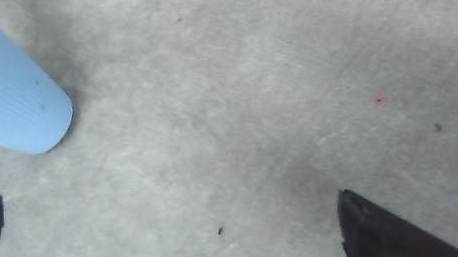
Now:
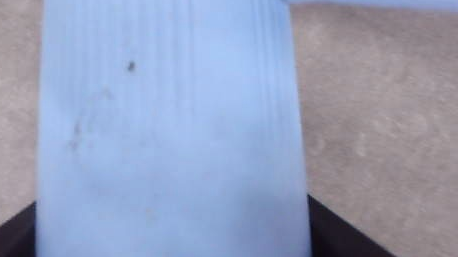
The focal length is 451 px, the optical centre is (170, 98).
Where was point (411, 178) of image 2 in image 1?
out of view
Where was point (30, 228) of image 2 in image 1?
on the gripper
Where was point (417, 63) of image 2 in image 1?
out of view
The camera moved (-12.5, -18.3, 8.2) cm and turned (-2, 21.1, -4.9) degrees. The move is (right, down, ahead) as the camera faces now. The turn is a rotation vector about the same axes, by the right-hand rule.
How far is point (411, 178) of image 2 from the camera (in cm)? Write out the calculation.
In image 1: out of view, so can't triangulate
Depth by eye: about 28.2 cm
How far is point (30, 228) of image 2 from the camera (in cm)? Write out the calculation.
In image 1: it moves with the camera, so can't triangulate
Depth by eye: about 8.9 cm
